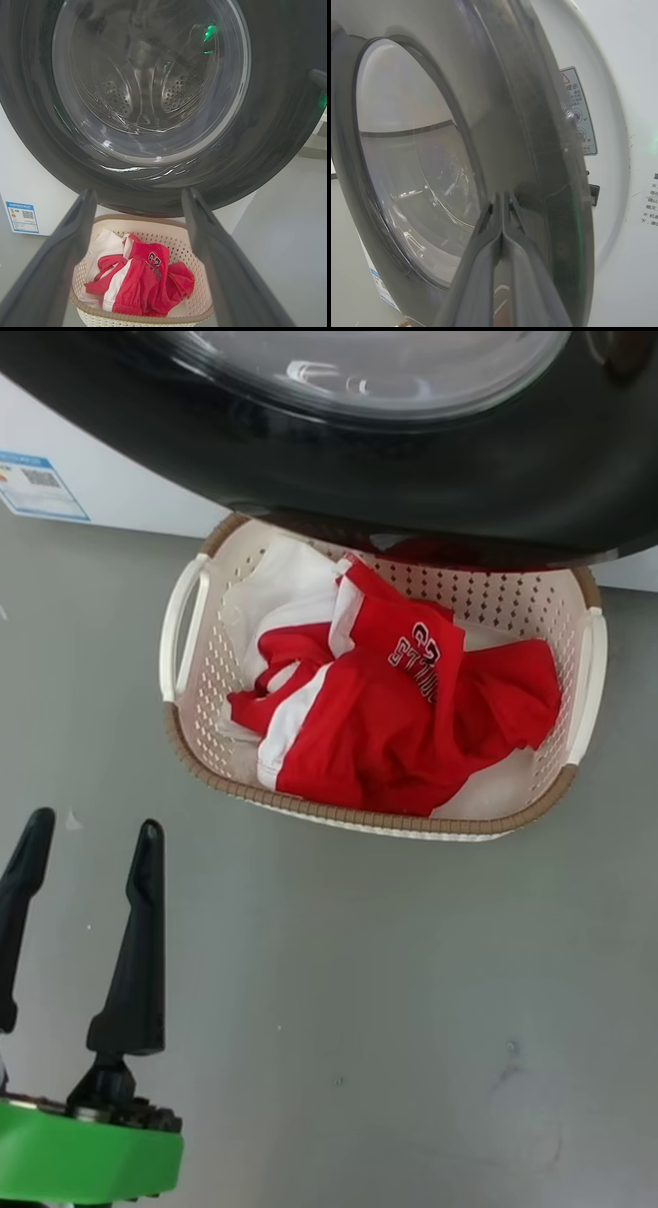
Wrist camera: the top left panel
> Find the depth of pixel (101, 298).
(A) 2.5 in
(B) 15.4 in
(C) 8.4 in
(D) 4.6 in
B
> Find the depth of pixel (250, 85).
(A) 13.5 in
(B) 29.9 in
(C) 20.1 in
A
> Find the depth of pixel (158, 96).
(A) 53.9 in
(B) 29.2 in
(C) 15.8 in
C
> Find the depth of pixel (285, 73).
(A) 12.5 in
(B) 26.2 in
A
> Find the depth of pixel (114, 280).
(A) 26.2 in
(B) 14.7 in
B
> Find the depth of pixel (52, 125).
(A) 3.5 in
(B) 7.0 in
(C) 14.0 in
C
